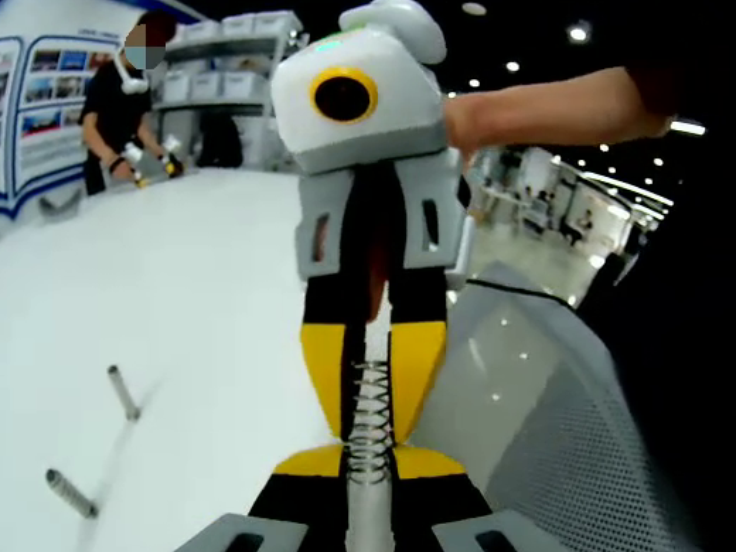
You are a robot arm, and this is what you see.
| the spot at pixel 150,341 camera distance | 0.27 m |
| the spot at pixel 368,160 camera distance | 0.14 m |
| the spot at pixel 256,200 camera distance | 0.92 m |
